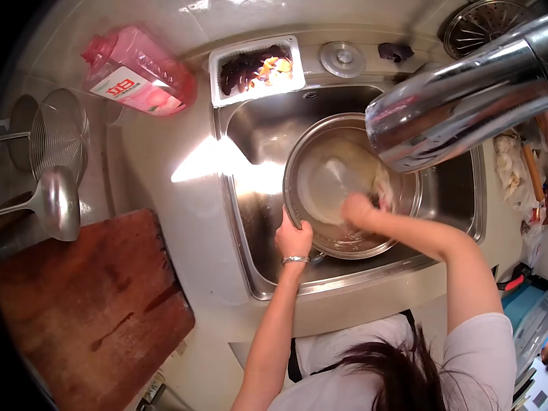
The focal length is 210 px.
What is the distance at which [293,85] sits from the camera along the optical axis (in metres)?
0.29

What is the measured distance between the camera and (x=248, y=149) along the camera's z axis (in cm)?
51.2

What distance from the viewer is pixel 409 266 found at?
1.223ft

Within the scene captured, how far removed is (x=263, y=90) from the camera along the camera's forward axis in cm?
29.9

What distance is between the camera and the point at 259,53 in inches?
11.64

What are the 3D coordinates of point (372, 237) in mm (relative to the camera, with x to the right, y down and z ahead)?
(255, 84, 504)

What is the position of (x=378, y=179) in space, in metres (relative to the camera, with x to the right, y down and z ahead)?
(0.277, -0.071, 0.510)

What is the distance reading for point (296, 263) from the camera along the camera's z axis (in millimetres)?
371

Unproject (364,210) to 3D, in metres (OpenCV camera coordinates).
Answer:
(0.202, 0.011, 0.442)

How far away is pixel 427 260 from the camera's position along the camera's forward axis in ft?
1.19

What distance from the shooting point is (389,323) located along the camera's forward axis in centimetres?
36.1

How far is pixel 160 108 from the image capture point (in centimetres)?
29.9

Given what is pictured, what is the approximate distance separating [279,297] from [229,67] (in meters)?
0.41
